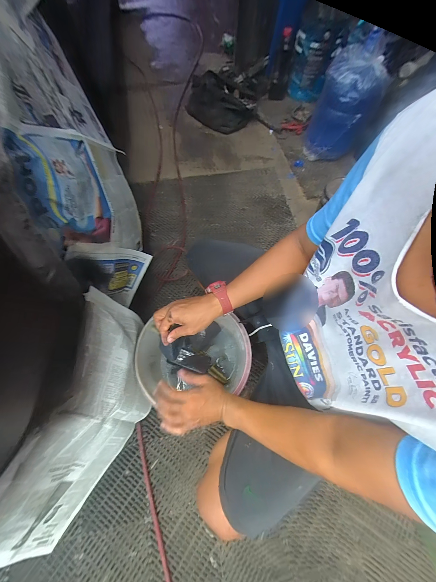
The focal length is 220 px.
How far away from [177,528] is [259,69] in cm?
256.4

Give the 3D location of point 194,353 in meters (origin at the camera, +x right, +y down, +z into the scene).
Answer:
(-0.082, 0.215, 0.751)

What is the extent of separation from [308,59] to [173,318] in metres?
1.755

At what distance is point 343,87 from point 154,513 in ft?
5.875

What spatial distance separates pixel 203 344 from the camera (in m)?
0.772

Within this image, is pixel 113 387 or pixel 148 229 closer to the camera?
pixel 113 387

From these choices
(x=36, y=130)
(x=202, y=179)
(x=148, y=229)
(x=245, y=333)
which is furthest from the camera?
(x=202, y=179)

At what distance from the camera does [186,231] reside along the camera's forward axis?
3.507 ft

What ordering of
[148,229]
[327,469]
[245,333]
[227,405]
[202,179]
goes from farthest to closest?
[202,179] → [148,229] → [245,333] → [227,405] → [327,469]

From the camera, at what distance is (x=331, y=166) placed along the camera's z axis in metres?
1.236

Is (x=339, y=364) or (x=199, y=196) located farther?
(x=199, y=196)

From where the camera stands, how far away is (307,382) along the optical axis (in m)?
0.425

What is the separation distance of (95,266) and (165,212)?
2.273 ft

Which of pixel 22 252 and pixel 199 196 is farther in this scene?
pixel 199 196

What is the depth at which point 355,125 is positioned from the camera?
106.4 cm

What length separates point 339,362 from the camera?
1.119 feet

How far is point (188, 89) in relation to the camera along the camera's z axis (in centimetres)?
149.0

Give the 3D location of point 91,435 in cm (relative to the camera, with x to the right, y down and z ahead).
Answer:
(-25.7, 29.2, 43.9)

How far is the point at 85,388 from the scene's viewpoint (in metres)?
0.415

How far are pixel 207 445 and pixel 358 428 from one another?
1.988 feet

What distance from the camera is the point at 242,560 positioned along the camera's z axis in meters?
0.635

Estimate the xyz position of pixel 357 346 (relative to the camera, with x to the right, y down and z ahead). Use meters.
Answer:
(0.194, 0.077, 0.301)

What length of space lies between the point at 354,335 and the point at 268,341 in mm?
262
